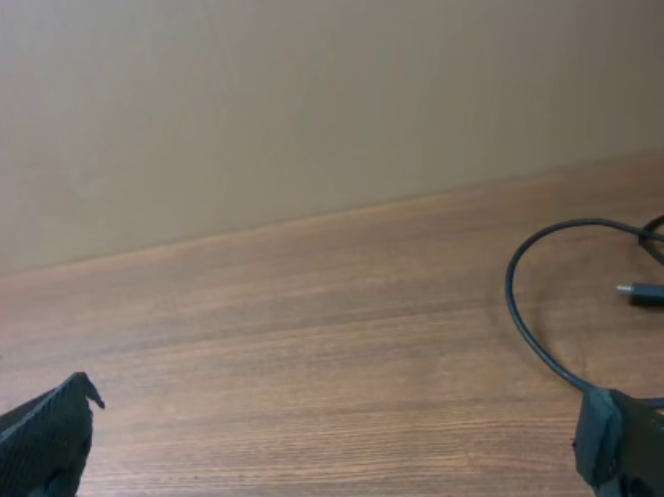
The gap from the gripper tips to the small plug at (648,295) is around 0.331 meters.
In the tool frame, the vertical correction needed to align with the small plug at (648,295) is 0.118 meters down.
